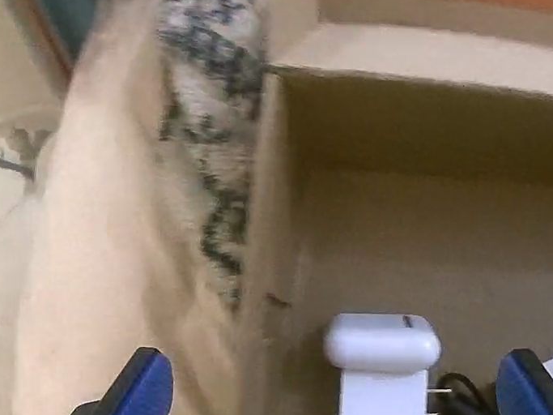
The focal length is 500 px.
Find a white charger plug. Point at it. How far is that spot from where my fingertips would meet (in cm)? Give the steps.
Where the fingertips would meet: pixel (333, 347), depth ≈ 13.1 cm
White charger plug: pixel (381, 396), depth ≈ 22.9 cm
Ahead = object depth - fingertip depth = 22.9 - 13.1 = 9.8 cm
Right of the fingertips ≈ 2.3 cm
Down from the fingertips ≈ 5.1 cm
Total distance = √(ahead² + right² + down²) = √(9.8² + 2.3² + 5.1²) = 11.3 cm
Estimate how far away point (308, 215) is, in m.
0.28
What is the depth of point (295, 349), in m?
0.26
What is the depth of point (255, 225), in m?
0.17
